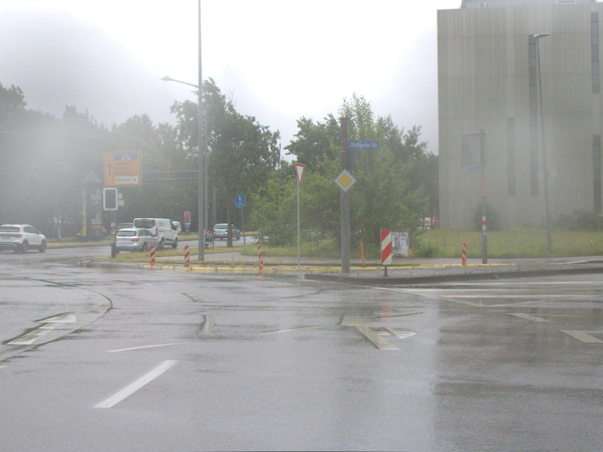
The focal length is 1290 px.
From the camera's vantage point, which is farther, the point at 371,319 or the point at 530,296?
the point at 371,319

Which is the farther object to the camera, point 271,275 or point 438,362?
point 271,275

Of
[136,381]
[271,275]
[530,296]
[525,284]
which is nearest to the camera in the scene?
[136,381]

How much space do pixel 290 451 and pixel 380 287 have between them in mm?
20395

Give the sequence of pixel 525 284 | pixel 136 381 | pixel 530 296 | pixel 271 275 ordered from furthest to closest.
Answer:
pixel 271 275 → pixel 525 284 → pixel 530 296 → pixel 136 381

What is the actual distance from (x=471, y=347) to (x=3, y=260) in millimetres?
46941

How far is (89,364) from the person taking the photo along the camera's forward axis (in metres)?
11.9

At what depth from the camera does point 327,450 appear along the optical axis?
786cm

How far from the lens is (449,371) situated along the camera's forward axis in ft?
91.9

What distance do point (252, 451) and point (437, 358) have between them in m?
20.5

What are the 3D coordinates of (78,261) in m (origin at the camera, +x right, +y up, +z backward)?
(-9.59, -1.54, -55.34)

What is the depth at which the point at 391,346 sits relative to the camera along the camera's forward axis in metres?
28.2

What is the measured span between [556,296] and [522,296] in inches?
26.8

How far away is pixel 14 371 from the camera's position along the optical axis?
1136 centimetres

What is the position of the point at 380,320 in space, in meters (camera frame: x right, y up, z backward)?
(1.72, -2.05, -28.24)

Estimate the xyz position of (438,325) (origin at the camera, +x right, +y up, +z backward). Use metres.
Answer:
(2.98, -2.15, -28.18)

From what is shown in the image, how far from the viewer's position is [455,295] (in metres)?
28.0

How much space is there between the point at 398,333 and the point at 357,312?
3.41ft

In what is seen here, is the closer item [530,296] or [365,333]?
[530,296]

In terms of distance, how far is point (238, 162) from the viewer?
77900mm

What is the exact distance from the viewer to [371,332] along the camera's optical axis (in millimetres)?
28295

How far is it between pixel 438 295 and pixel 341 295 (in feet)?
6.99

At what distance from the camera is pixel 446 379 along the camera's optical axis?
27856 mm
